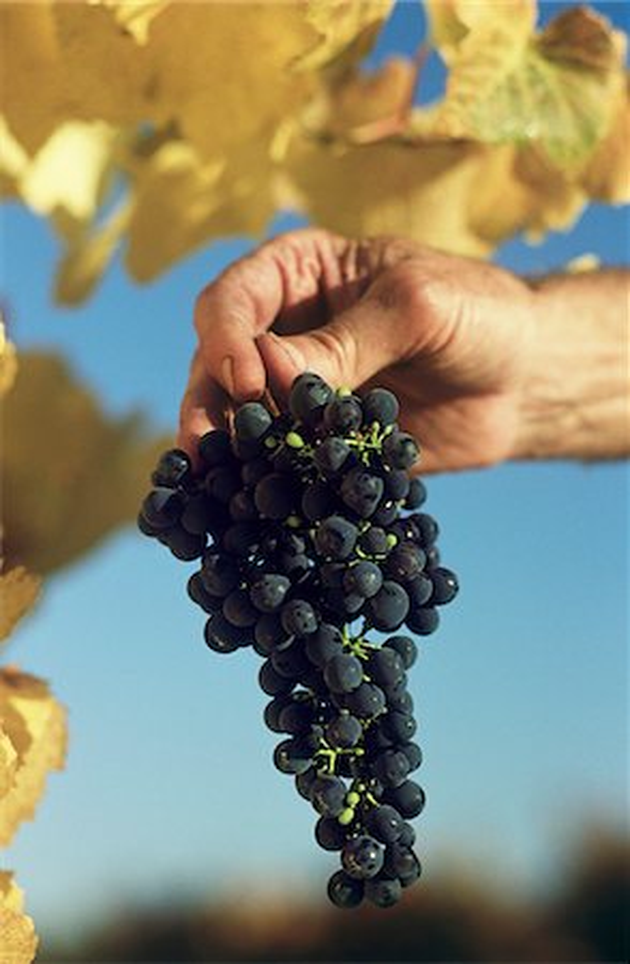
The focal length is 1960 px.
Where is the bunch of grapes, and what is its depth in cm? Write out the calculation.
Position in the image: (320, 605)
Endpoints: (294, 382), (388, 905)
Span in the image = √((388 - 294)² + (905 - 382)²) = 531 px
Real span ≈ 18.5 cm
Distance from the camera = focal length × real span / span in the image = 1960 × 18.5 / 531 = 68.3 cm
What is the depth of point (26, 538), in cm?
93.9
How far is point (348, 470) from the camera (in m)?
0.675
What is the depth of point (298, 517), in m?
0.686
